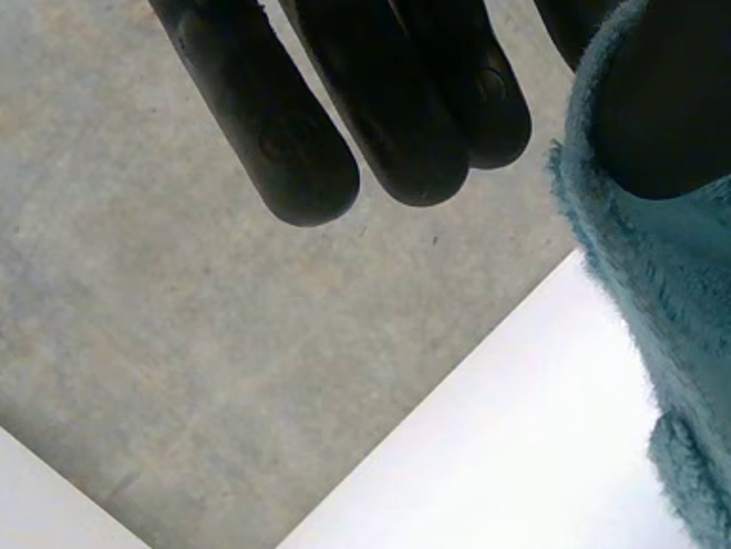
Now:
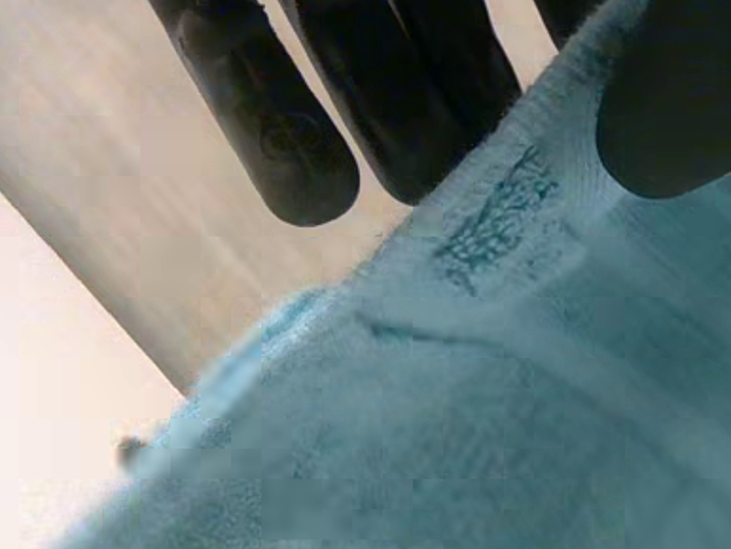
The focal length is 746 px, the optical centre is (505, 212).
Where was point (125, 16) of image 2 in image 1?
out of view
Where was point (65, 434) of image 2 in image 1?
out of view
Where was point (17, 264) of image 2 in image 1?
out of view
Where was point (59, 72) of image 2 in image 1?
out of view
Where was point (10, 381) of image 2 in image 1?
out of view
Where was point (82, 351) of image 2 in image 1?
out of view
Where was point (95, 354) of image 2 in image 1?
out of view
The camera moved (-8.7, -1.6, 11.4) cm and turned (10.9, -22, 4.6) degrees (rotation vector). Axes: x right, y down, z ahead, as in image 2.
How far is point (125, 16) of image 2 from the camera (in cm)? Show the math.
Same point in image 1: out of view, so can't triangulate
Depth by eye: about 60.9 cm
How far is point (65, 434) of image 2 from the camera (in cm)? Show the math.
Same point in image 1: out of view, so can't triangulate
Depth by eye: about 55.1 cm
